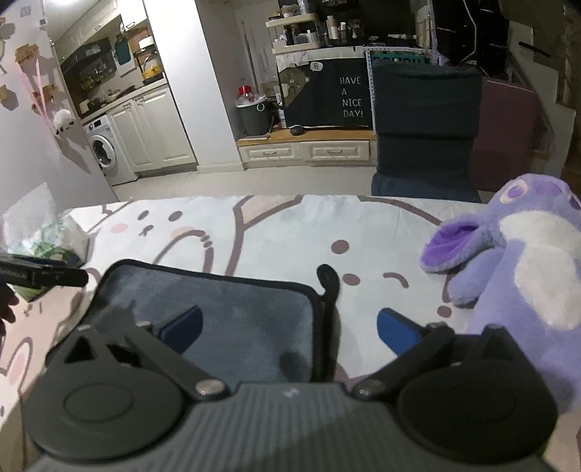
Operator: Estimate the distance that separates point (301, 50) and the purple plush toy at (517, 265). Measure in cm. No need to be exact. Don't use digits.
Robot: one hundred seventy-nine centimetres
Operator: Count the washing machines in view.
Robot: One.
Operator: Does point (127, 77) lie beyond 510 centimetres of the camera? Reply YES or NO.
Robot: NO
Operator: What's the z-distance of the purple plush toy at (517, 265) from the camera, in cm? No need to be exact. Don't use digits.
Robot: fifteen centimetres
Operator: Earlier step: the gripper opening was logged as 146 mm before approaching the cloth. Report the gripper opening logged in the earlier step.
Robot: 146 mm
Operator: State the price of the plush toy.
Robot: Can't tell from the photo.
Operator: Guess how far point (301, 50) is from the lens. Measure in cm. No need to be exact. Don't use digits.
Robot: one hundred forty-six centimetres
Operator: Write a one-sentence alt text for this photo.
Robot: A gripper with blue fingertips faces a dark grey cloth on a patterned table, with a purple plush toy to the right and a kitchen behind.
